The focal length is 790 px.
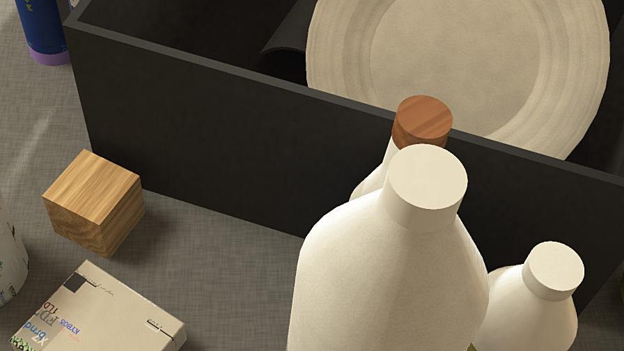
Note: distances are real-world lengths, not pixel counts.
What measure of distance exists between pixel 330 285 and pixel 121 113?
0.300 meters

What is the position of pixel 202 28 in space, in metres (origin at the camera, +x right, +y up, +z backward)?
(-0.106, 0.142, -0.763)

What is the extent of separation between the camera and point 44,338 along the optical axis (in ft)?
1.777

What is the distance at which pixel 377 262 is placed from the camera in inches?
12.39

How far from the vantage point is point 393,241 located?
1.011 feet

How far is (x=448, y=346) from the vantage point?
13.19 inches

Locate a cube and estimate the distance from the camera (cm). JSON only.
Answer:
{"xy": [95, 203], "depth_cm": 58.2}

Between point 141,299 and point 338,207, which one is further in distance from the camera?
point 141,299

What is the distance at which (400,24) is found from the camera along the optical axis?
0.649 metres

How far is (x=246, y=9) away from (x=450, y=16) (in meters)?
0.231

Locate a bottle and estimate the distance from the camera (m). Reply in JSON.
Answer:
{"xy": [533, 303], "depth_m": 0.433}

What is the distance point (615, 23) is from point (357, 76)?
267 millimetres

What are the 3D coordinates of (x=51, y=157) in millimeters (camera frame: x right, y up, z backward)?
(-219, 16, -665)

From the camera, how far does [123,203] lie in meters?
0.594

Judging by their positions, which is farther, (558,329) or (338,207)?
(558,329)

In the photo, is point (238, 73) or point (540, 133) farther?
point (540, 133)

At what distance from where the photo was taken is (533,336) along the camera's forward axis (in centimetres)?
44.1

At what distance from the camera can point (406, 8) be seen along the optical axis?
0.647 metres

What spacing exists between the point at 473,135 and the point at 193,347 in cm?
25.4
